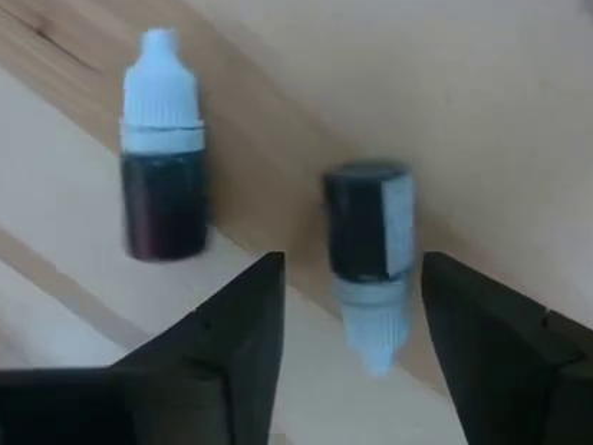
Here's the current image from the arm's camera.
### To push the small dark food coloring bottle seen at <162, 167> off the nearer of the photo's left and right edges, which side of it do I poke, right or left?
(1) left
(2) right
(2) right

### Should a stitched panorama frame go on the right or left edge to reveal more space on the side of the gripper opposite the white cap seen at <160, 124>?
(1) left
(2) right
(2) right

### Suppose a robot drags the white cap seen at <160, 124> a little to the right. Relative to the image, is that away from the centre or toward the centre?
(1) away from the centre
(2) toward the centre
(2) toward the centre

